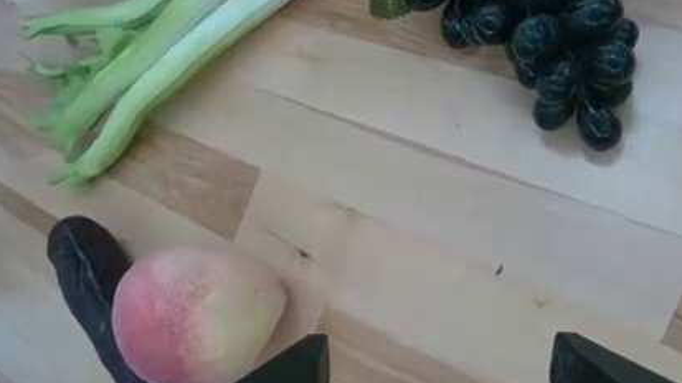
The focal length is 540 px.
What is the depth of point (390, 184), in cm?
28.0
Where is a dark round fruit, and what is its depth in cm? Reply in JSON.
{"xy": [596, 121], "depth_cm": 22.5}
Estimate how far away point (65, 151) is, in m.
0.36
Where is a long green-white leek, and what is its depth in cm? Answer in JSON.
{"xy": [131, 14], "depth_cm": 33.2}
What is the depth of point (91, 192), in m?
0.37
